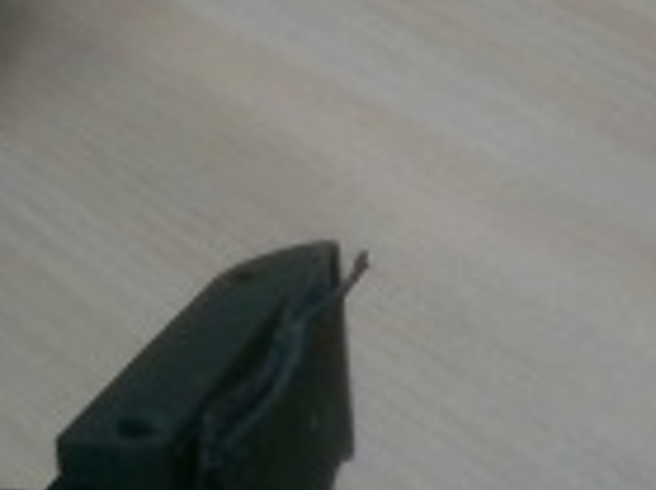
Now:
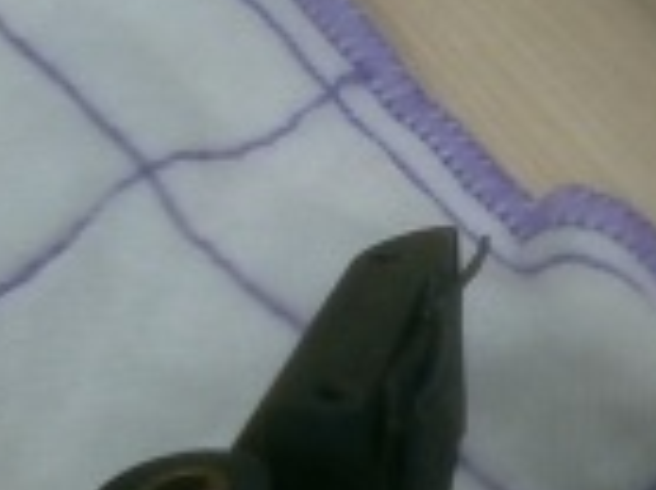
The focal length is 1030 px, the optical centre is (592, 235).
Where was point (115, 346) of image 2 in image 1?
out of view
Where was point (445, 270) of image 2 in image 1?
on the gripper
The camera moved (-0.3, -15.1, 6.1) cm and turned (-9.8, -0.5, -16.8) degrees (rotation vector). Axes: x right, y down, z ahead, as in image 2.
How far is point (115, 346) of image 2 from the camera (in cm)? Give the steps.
Match in image 1: out of view, so can't triangulate
Depth ≈ 14.2 cm
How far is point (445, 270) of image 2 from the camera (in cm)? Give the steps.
Match in image 1: it moves with the camera, so can't triangulate
Depth ≈ 9.5 cm
